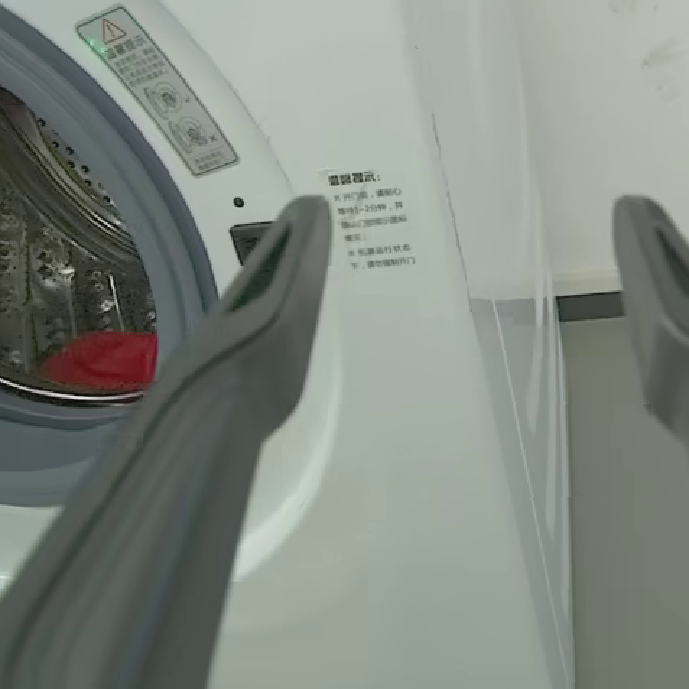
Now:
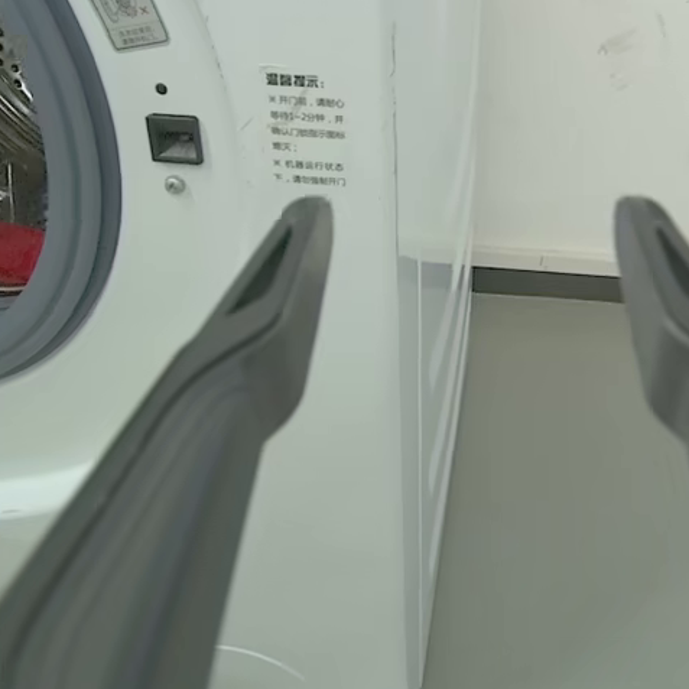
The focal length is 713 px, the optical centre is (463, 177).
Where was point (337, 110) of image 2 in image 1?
[395, 197]
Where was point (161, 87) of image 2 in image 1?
[237, 201]
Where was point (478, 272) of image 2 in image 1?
[563, 301]
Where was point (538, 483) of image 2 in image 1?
[656, 505]
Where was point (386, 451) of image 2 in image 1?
[496, 502]
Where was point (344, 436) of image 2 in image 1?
[455, 493]
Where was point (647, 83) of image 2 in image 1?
out of view
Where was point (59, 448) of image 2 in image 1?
hidden
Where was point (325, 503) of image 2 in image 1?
[448, 558]
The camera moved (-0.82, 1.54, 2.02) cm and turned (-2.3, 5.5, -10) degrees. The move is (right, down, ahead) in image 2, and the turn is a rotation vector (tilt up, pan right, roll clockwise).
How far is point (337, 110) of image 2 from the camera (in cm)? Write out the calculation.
Same point in image 1: (395, 197)
Lens distortion: small
With the camera's turn undone = (395, 197) rotated by (2.3, -5.5, 10) degrees = (325, 150)
Disparity in y = 150 − 110 = 40 px
Pixels from centre = 150 − 177 = -27 px
Depth = (focal length × move down − pixels from centre × move ahead) ÷ disparity = (713 × 1.54 − (-27) × 2.02) ÷ 40 = (1098.02 − (-54.54)) ÷ 40 = 1152.56 ÷ 40 = 28.8 cm
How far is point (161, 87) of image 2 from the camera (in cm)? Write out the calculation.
Same point in image 1: (237, 201)
Lens distortion: small
With the camera's turn undone = (237, 201) rotated by (2.3, -5.5, 10) degrees = (161, 126)
Disparity in y = 126 − 87 = 39 px
Pixels from centre = 126 − 177 = -51 px
Depth = (focal length × move down − pixels from centre × move ahead) ÷ disparity = (713 × 1.54 − (-51) × 2.02) ÷ 39 = (1098.02 − (-103.02)) ÷ 39 = 1201.04 ÷ 39 = 30.8 cm
